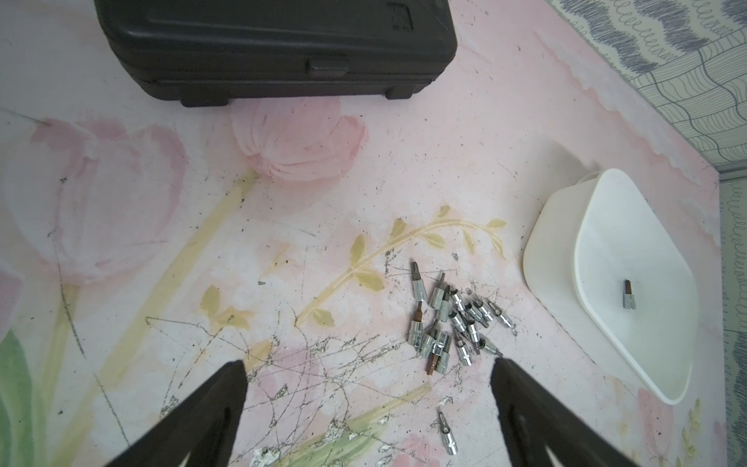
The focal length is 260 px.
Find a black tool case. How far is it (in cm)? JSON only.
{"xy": [203, 52], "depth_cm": 14.3}
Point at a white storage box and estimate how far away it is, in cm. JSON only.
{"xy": [600, 242], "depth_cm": 36.3}
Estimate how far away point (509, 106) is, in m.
0.326
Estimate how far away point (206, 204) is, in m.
0.186
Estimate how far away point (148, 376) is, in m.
0.164
